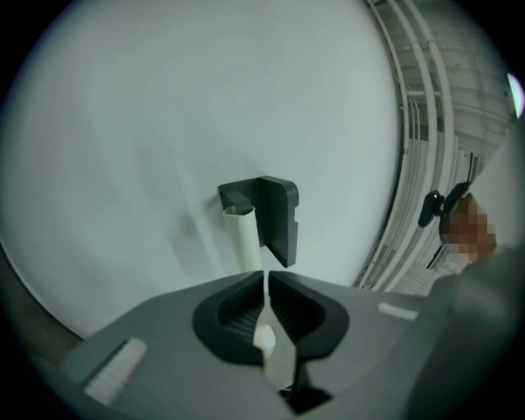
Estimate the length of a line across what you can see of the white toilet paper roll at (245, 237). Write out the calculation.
Real size: about 3.5 cm
Edges: (231, 240), (257, 236)
Size in pixels = sqrt((257 - 231)^2 + (240 - 236)^2) = 26 px
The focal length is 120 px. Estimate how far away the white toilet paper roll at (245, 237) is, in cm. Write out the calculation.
Distance from the camera = focal length * real size / size in pixels = 120 * 3.5 / 26 = 16.2 cm
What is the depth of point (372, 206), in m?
0.414
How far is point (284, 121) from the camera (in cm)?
21.3
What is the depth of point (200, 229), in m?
0.207
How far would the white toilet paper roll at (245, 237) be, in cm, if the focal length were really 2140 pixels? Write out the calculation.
Distance from the camera = focal length * real size / size in pixels = 2140 * 3.5 / 26 = 288.1 cm
